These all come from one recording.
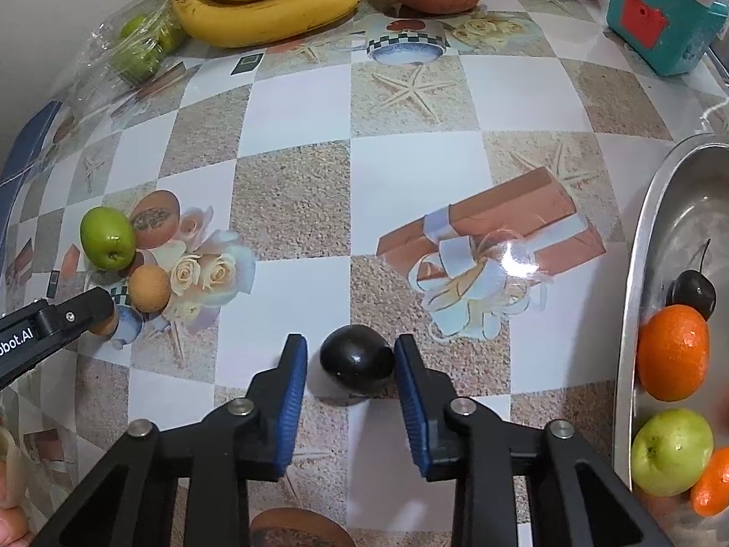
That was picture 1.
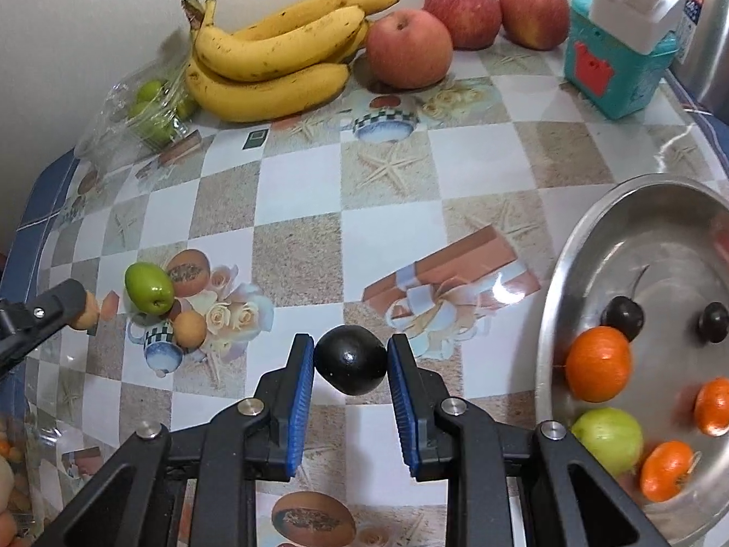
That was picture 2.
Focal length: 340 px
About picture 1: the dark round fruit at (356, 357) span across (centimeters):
2.7
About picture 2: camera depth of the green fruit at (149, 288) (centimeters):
21.4
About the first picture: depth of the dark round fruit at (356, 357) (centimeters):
11.3
